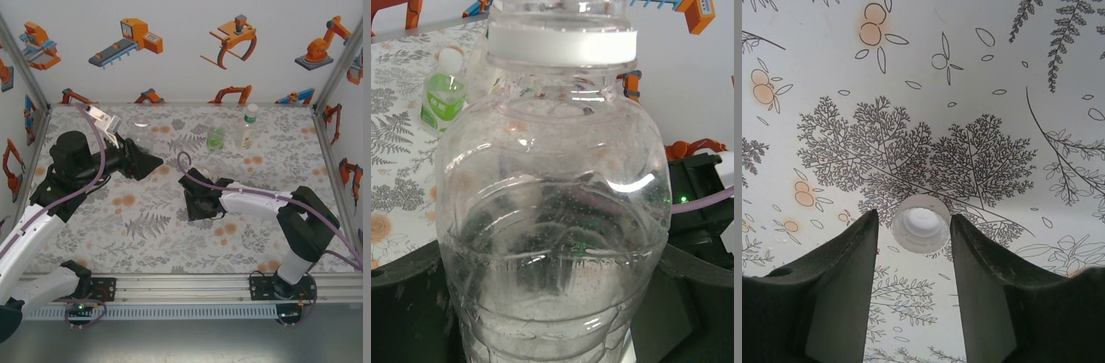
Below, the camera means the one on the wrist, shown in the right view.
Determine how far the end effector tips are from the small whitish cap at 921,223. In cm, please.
0.8 centimetres.

